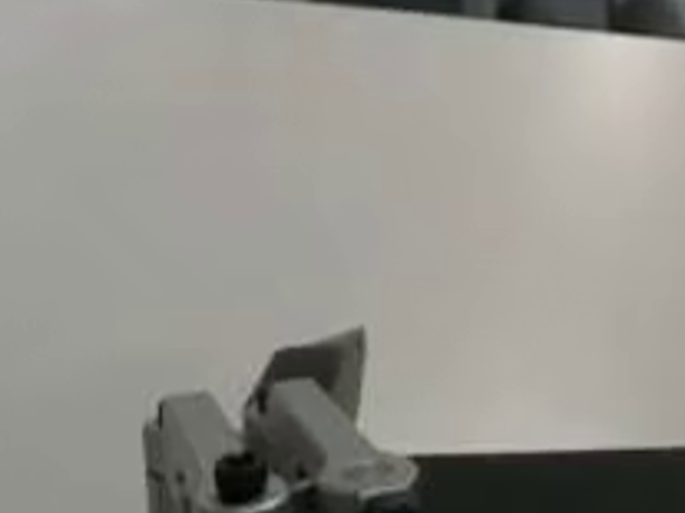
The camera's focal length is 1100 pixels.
So how far away from us is the point at (494, 150) in this picture? Measure in cm. Round it.
50
I'd like the distance from the camera to the point at (282, 38). Measure in cm. Round it.
61
distance camera the point at (299, 276)
Measure in cm. Round it.
43
How far away does the point at (471, 104) sit from the point where this was shot? Measure in cm. Round it.
54
For the point at (282, 14) and the point at (501, 239), which is farther from the camera?
point at (282, 14)
Give me the depth of the point at (94, 47). Measure in cm. Round it.
61
